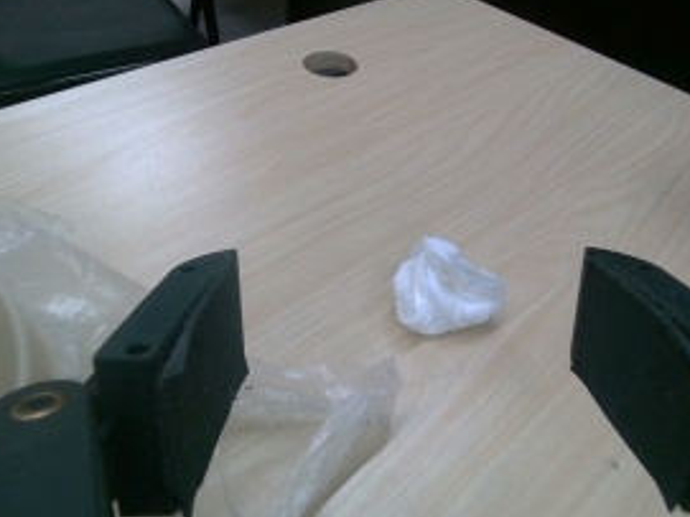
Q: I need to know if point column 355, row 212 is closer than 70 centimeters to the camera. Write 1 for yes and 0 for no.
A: 1
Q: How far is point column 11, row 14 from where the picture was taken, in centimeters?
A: about 102.4 centimeters
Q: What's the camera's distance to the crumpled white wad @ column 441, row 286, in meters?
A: about 0.290 meters
